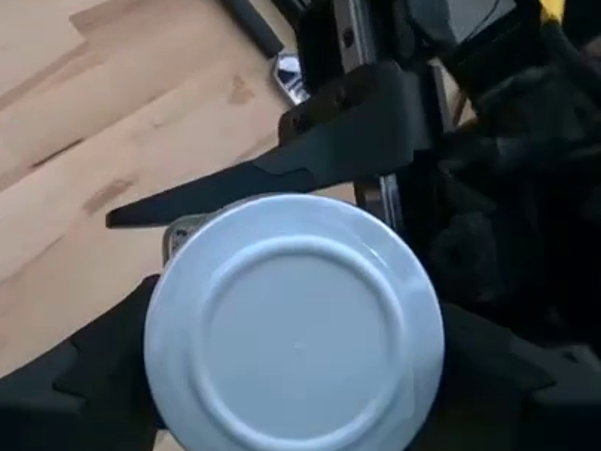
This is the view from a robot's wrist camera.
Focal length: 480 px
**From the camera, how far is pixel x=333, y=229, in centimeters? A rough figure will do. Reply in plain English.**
Pixel x=333, y=229 is at a depth of 7 centimeters.

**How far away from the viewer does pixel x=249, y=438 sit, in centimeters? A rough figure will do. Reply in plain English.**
The estimated depth of pixel x=249, y=438 from the camera is 7 centimeters.

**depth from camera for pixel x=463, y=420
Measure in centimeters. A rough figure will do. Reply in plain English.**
Pixel x=463, y=420 lies at roughly 8 centimeters from the camera.

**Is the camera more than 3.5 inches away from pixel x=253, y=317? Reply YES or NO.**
NO

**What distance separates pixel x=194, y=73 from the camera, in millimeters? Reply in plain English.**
In camera coordinates, pixel x=194, y=73 has a depth of 395 millimeters.

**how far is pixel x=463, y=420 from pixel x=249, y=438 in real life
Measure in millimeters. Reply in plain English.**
Pixel x=249, y=438 and pixel x=463, y=420 sit about 33 millimeters from each other.

